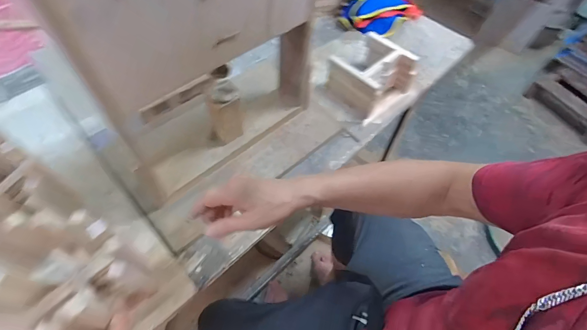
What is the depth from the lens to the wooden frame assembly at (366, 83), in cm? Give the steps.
Edge pixels: (396, 44), (344, 104)
True size parallel to the image plane ~ 19.3 cm
Size in the image = sqrt((396 - 344)**2 + (104 - 44)**2) = 79 px
Focal length ~ 310 px
Distance from the camera = focal length * true size / size in the image = 310 * 19.3 / 79 = 75.7 cm
